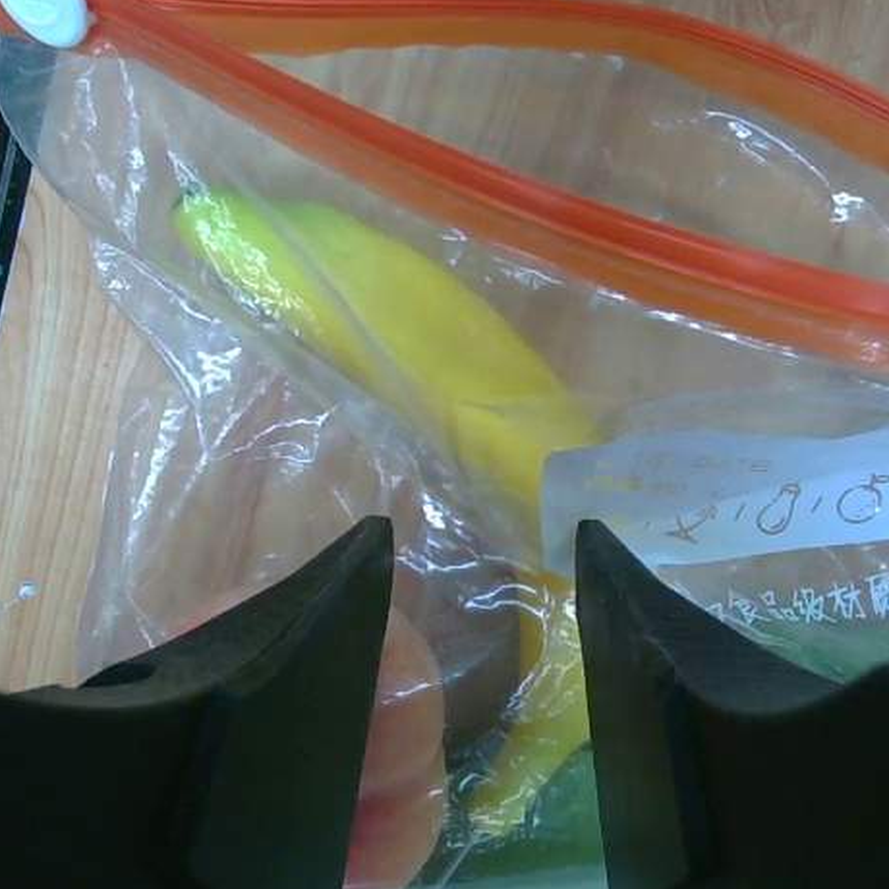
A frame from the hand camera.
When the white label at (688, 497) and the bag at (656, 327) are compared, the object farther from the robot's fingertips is the bag.
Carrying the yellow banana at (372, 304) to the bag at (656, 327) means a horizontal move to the right in the frame.
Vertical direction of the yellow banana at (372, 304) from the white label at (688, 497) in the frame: up
